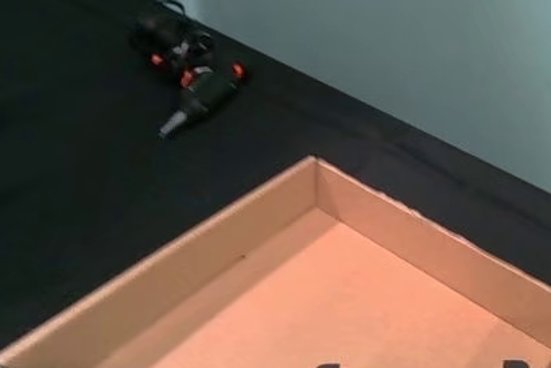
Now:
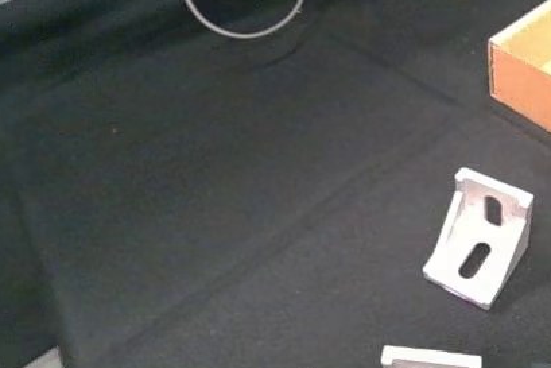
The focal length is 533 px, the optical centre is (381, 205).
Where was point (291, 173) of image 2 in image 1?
out of view
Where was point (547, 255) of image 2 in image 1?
out of view
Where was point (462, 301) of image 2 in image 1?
out of view
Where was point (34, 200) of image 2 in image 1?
out of view
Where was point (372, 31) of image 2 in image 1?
out of view
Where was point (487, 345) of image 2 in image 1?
out of view
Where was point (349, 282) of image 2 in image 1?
out of view
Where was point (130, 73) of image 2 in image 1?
out of view
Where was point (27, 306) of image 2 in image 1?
out of view
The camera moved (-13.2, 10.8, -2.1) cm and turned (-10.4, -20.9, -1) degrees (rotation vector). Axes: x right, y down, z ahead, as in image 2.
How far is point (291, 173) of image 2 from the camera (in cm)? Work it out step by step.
Same point in image 1: out of view, so can't triangulate
Estimated depth ≈ 31.0 cm
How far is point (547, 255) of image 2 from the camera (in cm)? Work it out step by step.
Same point in image 1: out of view, so can't triangulate
Estimated depth ≈ 25.2 cm
